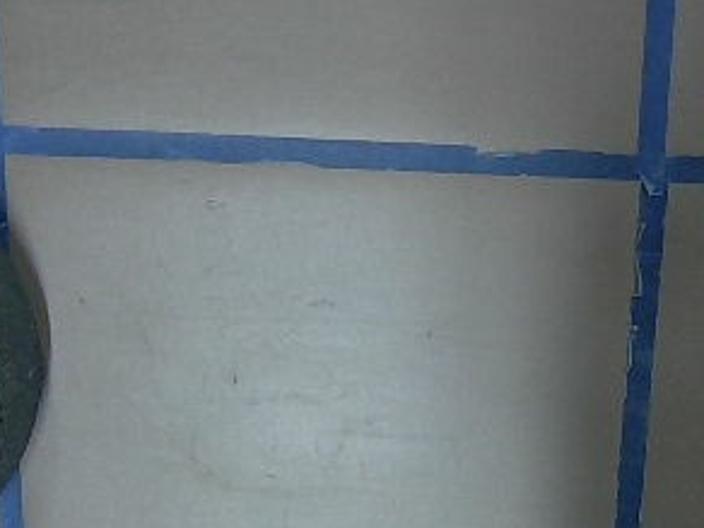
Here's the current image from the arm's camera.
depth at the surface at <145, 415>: 43.4cm
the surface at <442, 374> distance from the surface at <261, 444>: 7.5cm
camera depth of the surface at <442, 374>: 41.6cm
